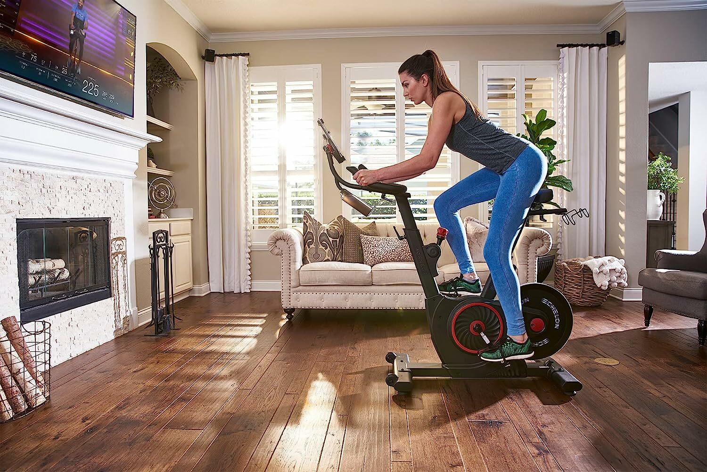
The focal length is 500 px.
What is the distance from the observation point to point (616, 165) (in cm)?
519

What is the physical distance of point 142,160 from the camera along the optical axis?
4203mm

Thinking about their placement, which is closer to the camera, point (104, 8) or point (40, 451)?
point (40, 451)

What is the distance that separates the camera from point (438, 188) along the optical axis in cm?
556

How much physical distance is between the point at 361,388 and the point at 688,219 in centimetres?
615

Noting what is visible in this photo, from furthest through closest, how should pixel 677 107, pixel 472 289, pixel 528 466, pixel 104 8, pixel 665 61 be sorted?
pixel 677 107 → pixel 665 61 → pixel 104 8 → pixel 472 289 → pixel 528 466

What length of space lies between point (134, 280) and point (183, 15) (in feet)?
8.94

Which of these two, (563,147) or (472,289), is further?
(563,147)

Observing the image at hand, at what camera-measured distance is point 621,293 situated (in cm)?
508

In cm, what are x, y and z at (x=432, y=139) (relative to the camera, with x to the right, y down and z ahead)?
(36, -43, 227)

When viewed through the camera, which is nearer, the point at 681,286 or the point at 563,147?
the point at 681,286

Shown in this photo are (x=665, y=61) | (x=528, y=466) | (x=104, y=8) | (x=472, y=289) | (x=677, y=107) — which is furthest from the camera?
(x=677, y=107)

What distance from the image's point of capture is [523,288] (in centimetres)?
247

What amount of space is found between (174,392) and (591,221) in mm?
4584

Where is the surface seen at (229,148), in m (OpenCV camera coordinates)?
(-1.38, -0.97, 5.58)

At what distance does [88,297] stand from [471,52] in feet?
14.8

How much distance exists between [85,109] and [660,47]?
5139mm

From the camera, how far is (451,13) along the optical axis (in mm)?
5164

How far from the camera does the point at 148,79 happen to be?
16.9 ft

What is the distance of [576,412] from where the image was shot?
2.20m

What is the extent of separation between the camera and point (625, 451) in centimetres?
181

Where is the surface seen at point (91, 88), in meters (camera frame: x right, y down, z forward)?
(-1.72, -0.97, 3.30)

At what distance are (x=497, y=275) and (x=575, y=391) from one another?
691 mm
